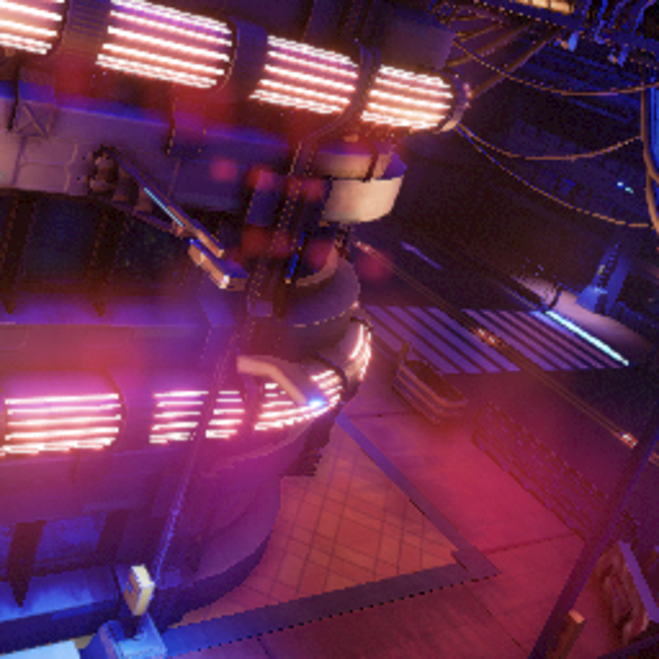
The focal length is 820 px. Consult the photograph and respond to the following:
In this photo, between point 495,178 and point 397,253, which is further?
point 495,178

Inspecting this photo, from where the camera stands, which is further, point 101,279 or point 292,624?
point 292,624

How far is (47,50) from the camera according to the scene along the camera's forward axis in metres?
7.52

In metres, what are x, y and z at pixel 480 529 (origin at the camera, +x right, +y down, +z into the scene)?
(3.33, 4.31, 19.57)

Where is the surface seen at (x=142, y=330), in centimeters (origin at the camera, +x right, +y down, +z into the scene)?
(-245, -4, 1075)

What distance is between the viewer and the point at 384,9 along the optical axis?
10082mm

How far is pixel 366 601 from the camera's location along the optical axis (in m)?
16.1

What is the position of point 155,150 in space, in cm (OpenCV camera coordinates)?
(-207, -215, 947)

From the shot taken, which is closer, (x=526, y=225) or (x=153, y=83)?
(x=153, y=83)

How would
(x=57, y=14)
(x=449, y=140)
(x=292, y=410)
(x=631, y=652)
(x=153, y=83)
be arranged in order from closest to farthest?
(x=57, y=14) < (x=153, y=83) < (x=292, y=410) < (x=631, y=652) < (x=449, y=140)

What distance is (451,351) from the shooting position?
2924 centimetres

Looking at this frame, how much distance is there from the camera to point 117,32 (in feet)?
24.9

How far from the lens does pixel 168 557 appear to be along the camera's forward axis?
42.8ft

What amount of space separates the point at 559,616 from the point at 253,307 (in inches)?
272

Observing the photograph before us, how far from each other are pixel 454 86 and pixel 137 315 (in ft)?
17.5

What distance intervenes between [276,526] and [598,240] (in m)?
27.6

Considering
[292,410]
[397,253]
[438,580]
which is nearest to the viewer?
[292,410]

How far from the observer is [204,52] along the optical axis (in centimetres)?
824

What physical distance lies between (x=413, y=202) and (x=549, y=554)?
86.2ft

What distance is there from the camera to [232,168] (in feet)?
33.5

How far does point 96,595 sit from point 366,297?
19684 millimetres

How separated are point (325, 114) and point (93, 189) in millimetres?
2967

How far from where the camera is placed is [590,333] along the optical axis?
1415 inches
